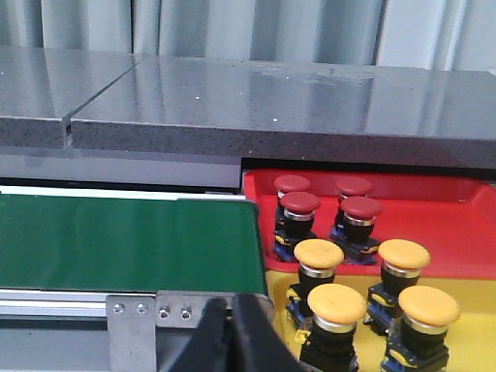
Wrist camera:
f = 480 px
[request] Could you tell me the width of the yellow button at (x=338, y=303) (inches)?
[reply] 1.5 inches
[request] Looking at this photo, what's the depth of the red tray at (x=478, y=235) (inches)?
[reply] 22.1 inches
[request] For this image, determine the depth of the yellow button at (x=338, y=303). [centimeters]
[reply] 31.1 centimeters
